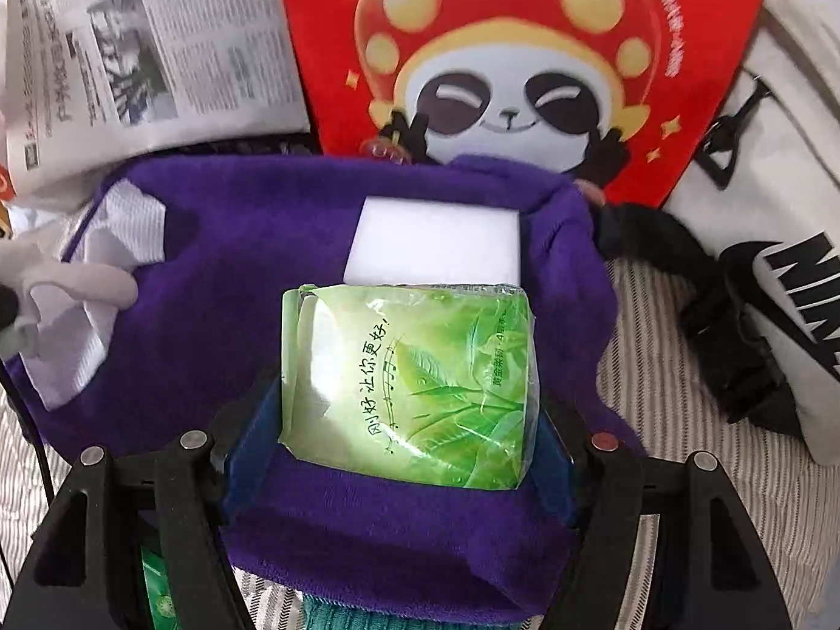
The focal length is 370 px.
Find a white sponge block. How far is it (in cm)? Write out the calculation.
Location: (413, 243)
Edges: (353, 240), (519, 241)
Size in pixels = sqrt((519 - 353)^2 + (241 - 240)^2) = 166 px
Actual size: about 8.0 cm
Distance from the camera = focal length * actual size / size in pixels = 370 * 8.0 / 166 = 17.8 cm
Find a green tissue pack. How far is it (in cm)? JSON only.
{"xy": [407, 383], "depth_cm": 9.6}
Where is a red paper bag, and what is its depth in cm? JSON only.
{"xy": [562, 13], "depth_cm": 12.1}
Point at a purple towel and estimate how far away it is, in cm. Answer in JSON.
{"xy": [255, 229], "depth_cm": 22.6}
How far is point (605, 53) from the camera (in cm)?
12.9
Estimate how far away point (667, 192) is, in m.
0.182
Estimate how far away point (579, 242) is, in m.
0.166
